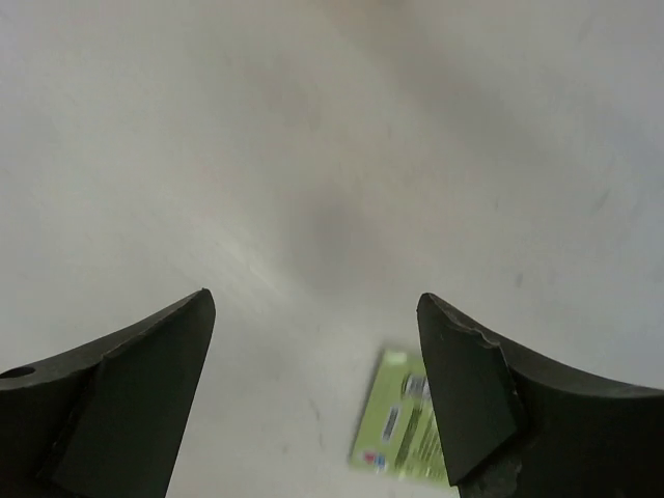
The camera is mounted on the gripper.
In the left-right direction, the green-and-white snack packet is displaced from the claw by 5.1 centimeters to the right.
